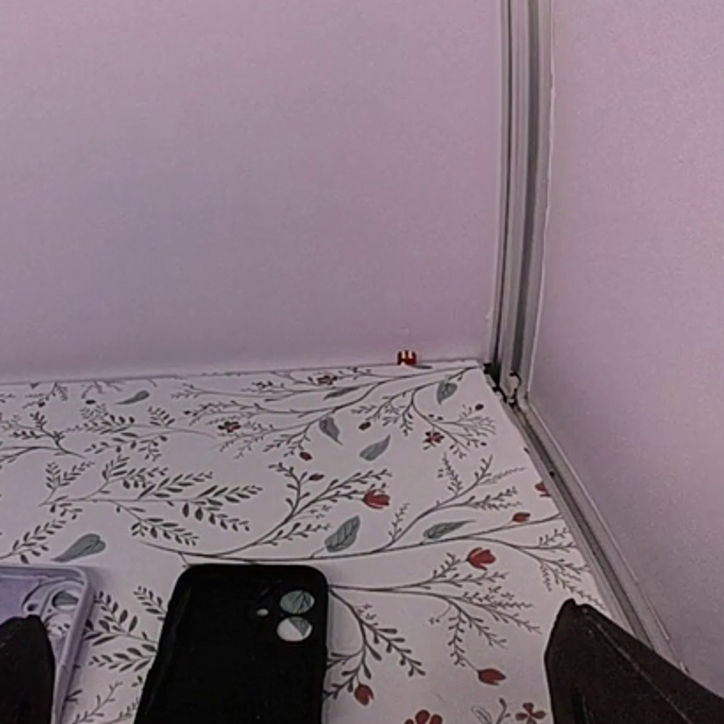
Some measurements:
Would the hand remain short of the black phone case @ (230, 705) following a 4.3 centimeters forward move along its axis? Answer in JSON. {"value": true}
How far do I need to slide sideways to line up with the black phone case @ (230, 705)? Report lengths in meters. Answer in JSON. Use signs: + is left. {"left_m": 0.026}
